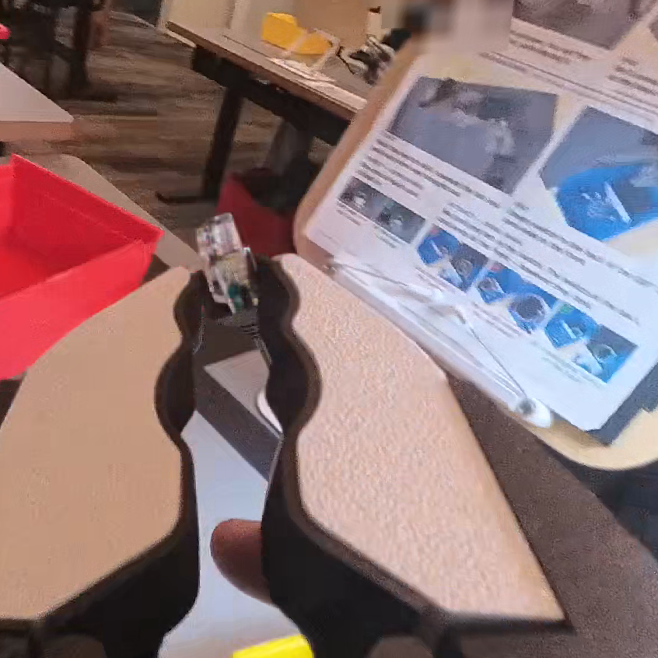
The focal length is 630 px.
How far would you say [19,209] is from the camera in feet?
2.184

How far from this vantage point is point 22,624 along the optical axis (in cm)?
5.9

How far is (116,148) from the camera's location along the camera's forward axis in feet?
9.837

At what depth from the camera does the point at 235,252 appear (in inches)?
4.96

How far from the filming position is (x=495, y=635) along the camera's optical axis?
66 mm

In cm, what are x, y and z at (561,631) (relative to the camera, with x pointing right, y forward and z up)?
(2.2, 6.7, -3.0)

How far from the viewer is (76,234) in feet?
2.130

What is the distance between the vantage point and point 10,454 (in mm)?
77

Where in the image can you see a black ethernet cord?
(225, 267)

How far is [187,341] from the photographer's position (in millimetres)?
100

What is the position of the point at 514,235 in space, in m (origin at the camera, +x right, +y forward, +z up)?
(0.130, 0.489, 0.071)

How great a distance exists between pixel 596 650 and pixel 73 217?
673mm
